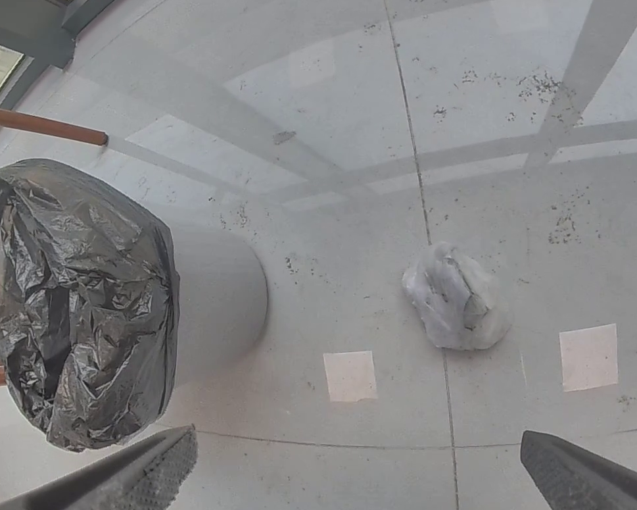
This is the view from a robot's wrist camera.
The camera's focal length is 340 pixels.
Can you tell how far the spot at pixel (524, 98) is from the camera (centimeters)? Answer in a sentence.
The spot at pixel (524, 98) appears at a camera distance of 30.8 centimeters.

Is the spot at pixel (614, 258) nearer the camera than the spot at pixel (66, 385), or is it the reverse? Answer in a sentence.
Looking at the spot at pixel (614, 258) and the spot at pixel (66, 385), the camera sits closer to the spot at pixel (66, 385).

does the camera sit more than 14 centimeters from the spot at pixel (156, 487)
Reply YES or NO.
NO.

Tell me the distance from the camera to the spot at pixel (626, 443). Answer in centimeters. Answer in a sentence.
The spot at pixel (626, 443) appears at a camera distance of 24.3 centimeters.

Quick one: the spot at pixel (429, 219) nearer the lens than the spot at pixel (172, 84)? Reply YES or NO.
YES.

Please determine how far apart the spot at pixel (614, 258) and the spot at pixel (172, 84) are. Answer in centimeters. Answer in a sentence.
From the spot at pixel (614, 258) to the spot at pixel (172, 84) it is 67.8 centimeters.

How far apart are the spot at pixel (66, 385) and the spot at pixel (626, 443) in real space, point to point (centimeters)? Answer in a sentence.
The estimated distance from the spot at pixel (626, 443) to the spot at pixel (66, 385) is 51.8 centimeters.

